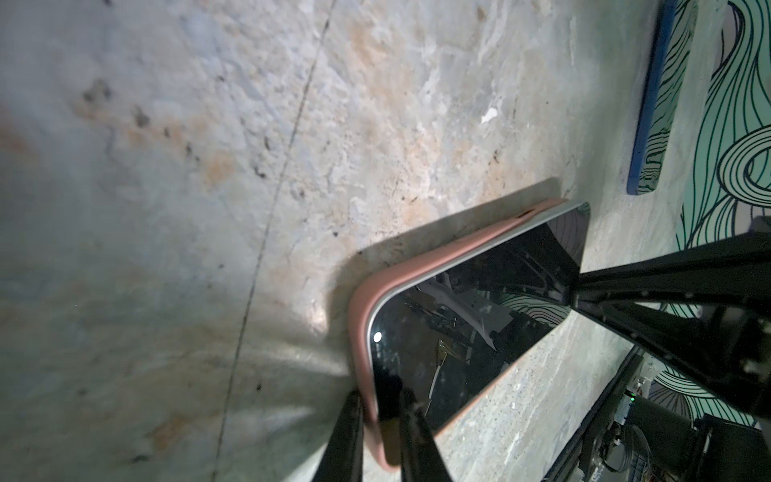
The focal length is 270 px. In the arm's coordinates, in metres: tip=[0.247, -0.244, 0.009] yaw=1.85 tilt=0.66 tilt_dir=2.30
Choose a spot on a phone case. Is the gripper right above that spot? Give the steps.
Phone case: pixel (361, 334)
Going straight down, the gripper lands at: (377, 404)
Offset right in the image ≈ -0.009 m
Offset up in the image ≈ 0.030 m
Image right, in the arm's axes = (cos(yaw), sin(yaw)) = (cos(1.85), sin(1.85)) = (-0.276, 0.961)
Image up, in the arm's axes = (-sin(yaw), cos(yaw)) = (-0.961, -0.276)
Move = offset right × image right + offset up × image up = -0.009 × (-0.276, 0.961) + 0.030 × (-0.961, -0.276) = (-0.026, -0.017) m
Target = tip + move = (0.247, -0.244) + (-0.026, -0.017) = (0.221, -0.261) m
Length of the move = √((-0.026)² + (-0.017)²) = 0.031 m
Lined up (within 0.02 m)? 0.031 ≥ 0.02, so no
